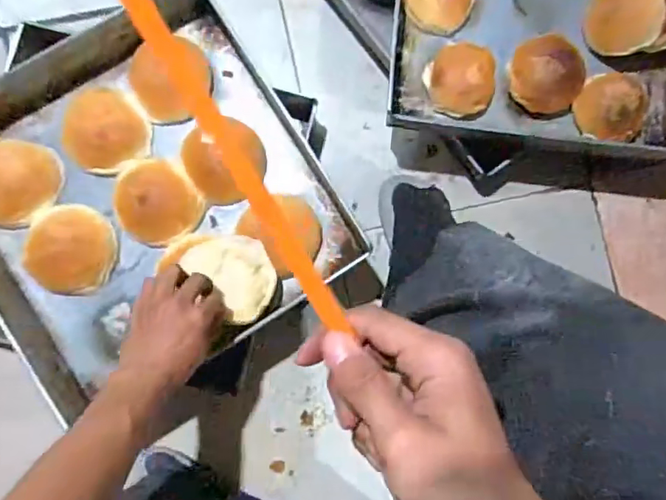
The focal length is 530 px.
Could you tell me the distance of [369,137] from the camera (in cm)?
80.7

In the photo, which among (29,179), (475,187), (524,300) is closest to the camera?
(524,300)

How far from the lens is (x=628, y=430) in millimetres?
304

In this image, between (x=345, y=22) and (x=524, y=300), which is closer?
(x=524, y=300)

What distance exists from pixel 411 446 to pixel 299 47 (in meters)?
0.706

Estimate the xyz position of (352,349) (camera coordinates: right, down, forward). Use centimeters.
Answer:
(1.1, 4.9, 26.4)

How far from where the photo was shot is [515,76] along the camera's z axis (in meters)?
0.722

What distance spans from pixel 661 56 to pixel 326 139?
0.501 meters

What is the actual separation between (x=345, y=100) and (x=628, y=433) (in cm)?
62.1

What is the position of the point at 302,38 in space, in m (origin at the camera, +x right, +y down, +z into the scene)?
(-0.044, -0.324, 0.812)

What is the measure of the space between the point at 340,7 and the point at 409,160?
0.257 meters

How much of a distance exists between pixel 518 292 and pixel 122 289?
518 millimetres

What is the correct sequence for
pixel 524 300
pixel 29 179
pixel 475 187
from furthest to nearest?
pixel 475 187 → pixel 29 179 → pixel 524 300

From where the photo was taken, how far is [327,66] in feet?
2.661

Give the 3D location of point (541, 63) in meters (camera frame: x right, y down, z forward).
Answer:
(0.289, -0.256, 0.711)

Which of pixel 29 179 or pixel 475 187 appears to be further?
pixel 475 187

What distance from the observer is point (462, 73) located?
70.2cm

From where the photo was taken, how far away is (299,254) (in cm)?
72.7

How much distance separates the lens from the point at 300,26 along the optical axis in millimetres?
812

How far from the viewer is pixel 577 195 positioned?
0.797 metres

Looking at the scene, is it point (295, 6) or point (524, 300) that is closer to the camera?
point (524, 300)

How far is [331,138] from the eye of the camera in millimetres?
805

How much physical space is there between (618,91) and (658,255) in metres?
0.289
